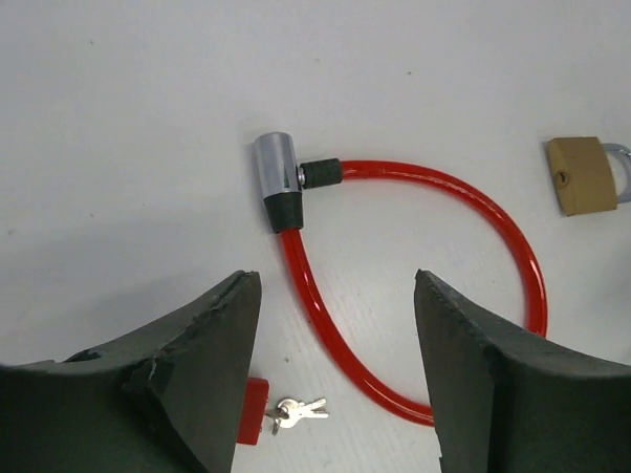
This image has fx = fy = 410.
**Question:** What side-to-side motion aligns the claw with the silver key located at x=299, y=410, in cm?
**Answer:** Left by 2 centimeters

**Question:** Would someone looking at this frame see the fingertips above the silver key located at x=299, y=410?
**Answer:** Yes

